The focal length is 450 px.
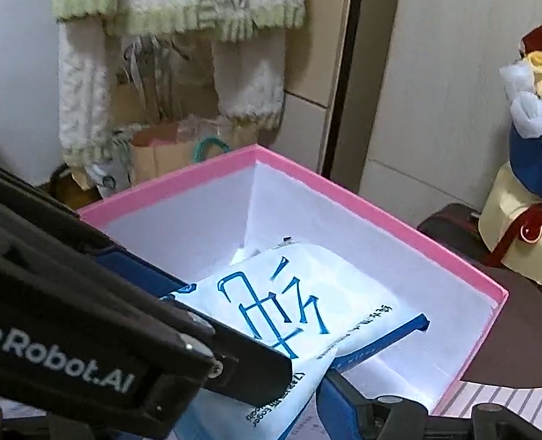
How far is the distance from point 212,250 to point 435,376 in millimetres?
191

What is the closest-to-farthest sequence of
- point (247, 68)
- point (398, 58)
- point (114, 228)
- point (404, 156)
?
point (114, 228) → point (398, 58) → point (404, 156) → point (247, 68)

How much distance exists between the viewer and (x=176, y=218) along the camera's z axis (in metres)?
0.302

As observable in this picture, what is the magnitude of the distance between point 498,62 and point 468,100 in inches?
4.00

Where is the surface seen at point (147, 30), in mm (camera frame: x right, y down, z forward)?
(-233, -379, 823)

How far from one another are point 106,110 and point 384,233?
31.91 inches

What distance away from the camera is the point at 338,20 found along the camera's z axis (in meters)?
1.024

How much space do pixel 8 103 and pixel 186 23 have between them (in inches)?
31.05

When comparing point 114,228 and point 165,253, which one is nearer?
point 114,228

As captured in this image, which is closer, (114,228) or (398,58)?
(114,228)

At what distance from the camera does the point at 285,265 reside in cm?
17.3

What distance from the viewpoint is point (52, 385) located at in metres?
0.060

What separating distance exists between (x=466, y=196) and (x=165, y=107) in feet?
3.261

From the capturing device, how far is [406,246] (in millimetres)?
275

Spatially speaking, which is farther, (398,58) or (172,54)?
(172,54)

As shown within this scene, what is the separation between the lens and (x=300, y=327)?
0.150 metres

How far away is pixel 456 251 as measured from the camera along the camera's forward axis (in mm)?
729

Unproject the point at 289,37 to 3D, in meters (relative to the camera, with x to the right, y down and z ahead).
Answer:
(0.056, -0.479, 1.128)

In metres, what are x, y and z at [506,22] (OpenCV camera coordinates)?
(0.434, -0.373, 0.701)

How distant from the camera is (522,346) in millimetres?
354

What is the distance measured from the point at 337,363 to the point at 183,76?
1333mm

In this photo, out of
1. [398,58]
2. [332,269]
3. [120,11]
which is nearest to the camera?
[332,269]

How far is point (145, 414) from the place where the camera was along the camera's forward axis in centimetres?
7.2
